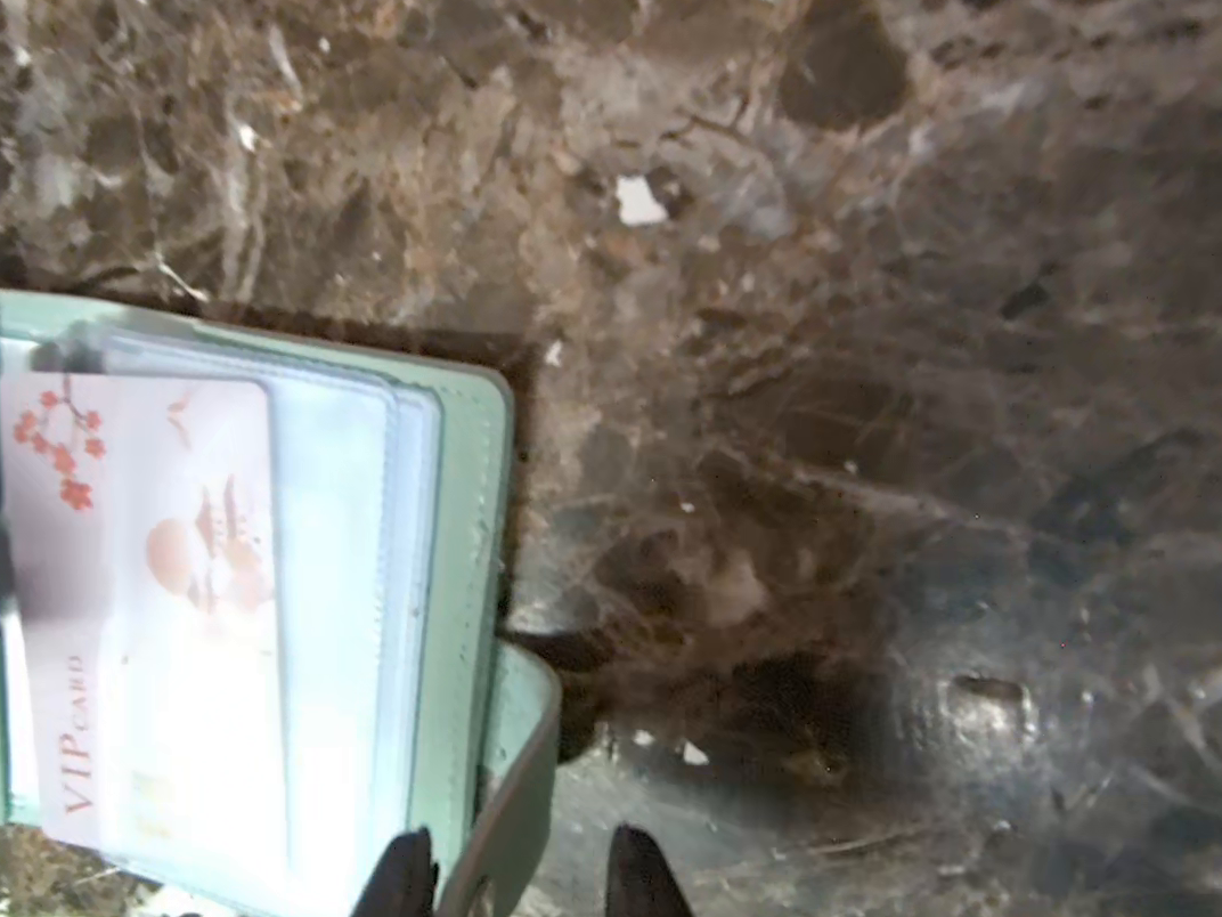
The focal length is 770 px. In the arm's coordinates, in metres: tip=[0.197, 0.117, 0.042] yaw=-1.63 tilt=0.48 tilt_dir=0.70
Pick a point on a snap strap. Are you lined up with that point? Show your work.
Snap strap: at (480, 898)
Where the gripper would land: (503, 875)
Gap right in the picture ≈ -0.002 m
Gap up in the picture ≈ -0.002 m
Picture right, in the arm's axes = (cos(yaw), sin(yaw)) = (cos(-1.63), sin(-1.63)) = (-0.059, -0.998)
Picture up, in the arm's axes = (-sin(yaw), cos(yaw)) = (0.998, -0.059)
Move = gap right × picture right + gap up × picture up = -0.002 × (-0.059, -0.998) + (-0.002) × (0.998, -0.059) = (-0.002, 0.002) m
Target = tip + move = (0.197, 0.117) + (-0.002, 0.002) = (0.195, 0.119) m
Length of the move = √((-0.002)² + 0.002²) = 0.003 m
Lined up (within 0.02 m)? 0.003 < 0.02, so yes
